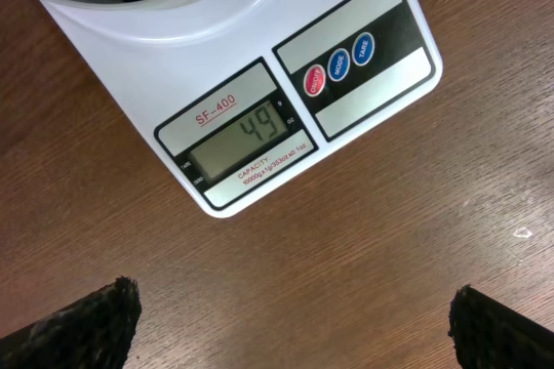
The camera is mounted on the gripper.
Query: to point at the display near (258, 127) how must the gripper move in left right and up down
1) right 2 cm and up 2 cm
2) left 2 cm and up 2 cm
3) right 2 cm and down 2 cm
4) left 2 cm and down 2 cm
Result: 2
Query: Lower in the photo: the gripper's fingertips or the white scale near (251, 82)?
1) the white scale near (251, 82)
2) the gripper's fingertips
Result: 2
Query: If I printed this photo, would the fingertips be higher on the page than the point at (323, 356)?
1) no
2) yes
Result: 2
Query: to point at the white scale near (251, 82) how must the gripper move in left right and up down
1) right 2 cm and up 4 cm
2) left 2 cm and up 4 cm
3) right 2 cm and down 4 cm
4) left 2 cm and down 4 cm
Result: 2
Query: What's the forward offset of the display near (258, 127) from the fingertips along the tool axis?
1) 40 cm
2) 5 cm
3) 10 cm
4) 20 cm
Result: 3
